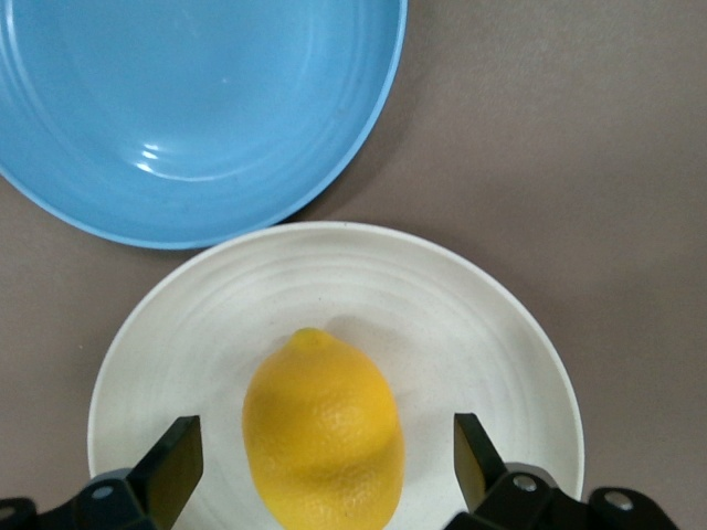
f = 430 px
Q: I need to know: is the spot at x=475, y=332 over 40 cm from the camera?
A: no
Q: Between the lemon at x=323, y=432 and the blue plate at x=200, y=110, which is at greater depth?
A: Of the two, the lemon at x=323, y=432 and the blue plate at x=200, y=110, the farther is the blue plate.
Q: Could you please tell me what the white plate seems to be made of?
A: It appears to be made of ceramic, or possibly a plastic that resembles it.
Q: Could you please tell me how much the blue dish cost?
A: I'm sorry, but I can't tell the blue dish's price from the photo.
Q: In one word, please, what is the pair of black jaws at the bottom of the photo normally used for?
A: Gripping
